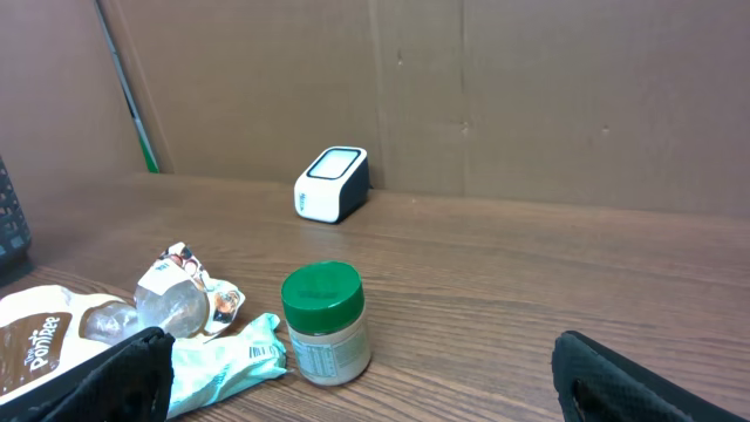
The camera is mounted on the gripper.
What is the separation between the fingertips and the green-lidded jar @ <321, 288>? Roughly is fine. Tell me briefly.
The gap is 0.21m.
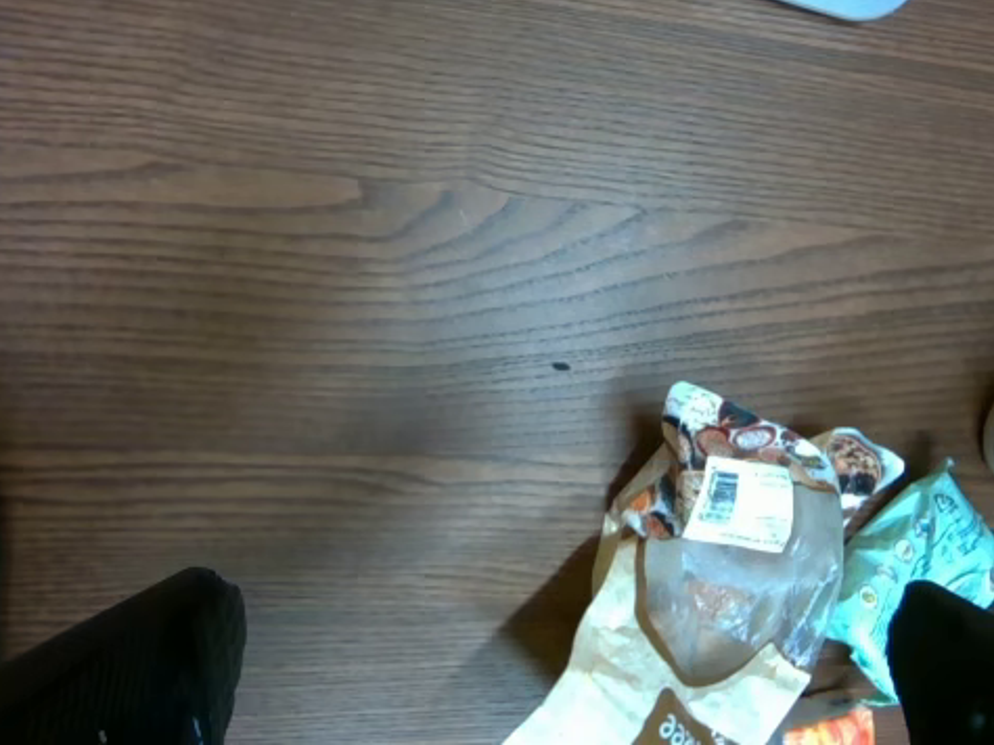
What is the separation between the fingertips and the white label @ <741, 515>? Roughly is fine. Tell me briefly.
The gap is 0.21m.
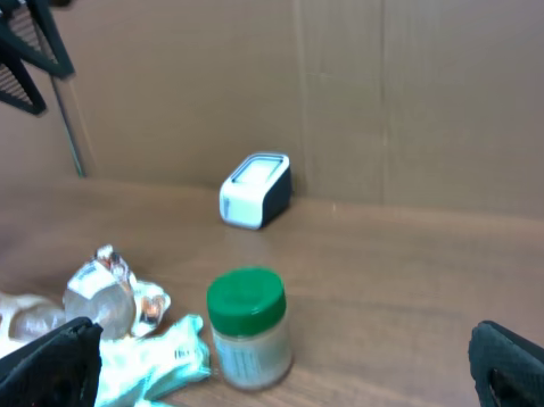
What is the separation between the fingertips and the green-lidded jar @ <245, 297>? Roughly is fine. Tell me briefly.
The gap is 0.21m.
